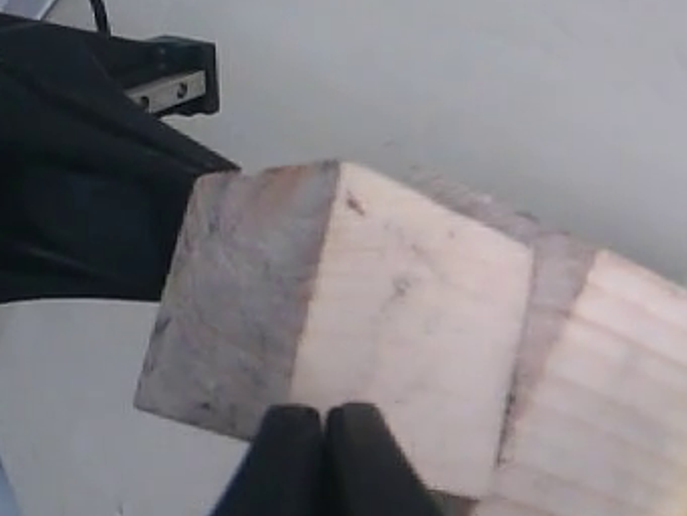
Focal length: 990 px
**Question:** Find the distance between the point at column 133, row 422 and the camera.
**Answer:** 0.634m

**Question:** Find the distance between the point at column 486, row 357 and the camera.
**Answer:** 0.147m

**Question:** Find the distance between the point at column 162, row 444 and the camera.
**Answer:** 0.600m

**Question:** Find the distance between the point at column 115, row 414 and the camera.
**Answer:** 0.655m

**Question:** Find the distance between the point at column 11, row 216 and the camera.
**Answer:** 0.208m

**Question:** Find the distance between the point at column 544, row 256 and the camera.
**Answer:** 0.152m

